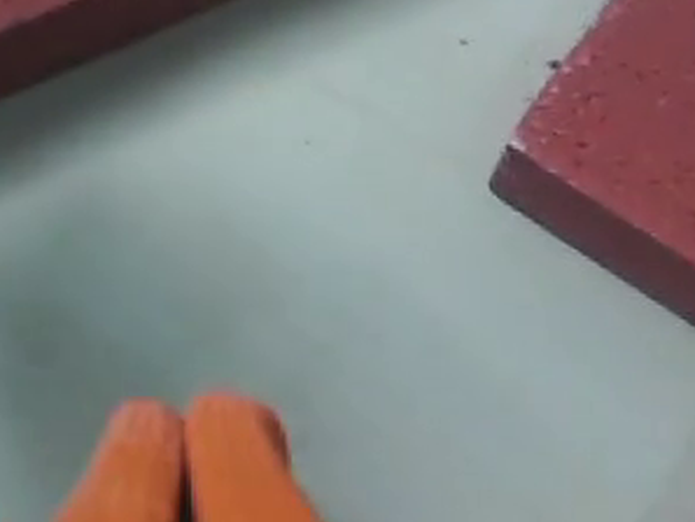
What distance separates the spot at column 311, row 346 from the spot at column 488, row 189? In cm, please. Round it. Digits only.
8
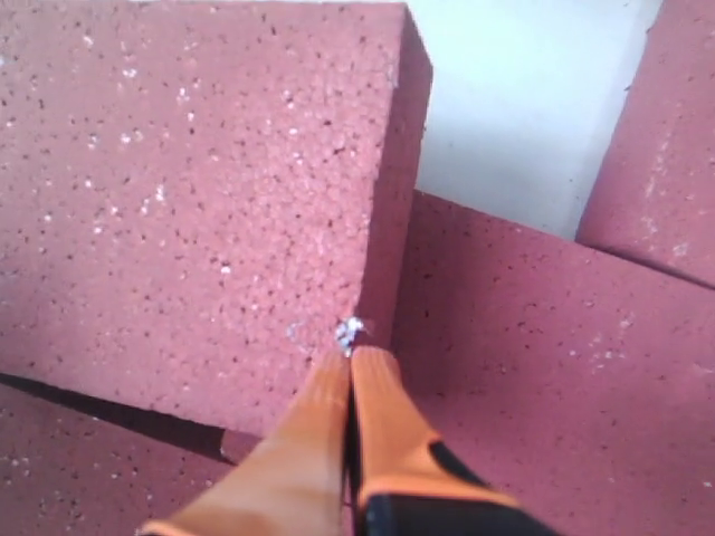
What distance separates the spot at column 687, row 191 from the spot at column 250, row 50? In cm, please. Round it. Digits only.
16
